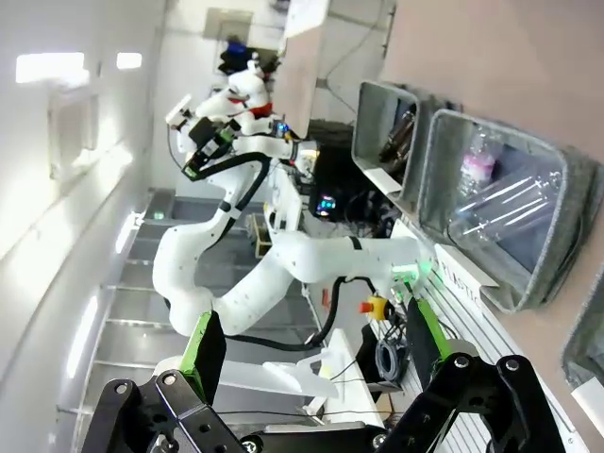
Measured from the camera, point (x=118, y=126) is 3743 mm away.
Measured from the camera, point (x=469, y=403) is 92 mm away.
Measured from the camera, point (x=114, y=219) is 4013 mm away.
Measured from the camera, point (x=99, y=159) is 3250 mm away.
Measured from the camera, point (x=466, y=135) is 541 mm away.
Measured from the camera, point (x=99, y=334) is 3069 mm away.
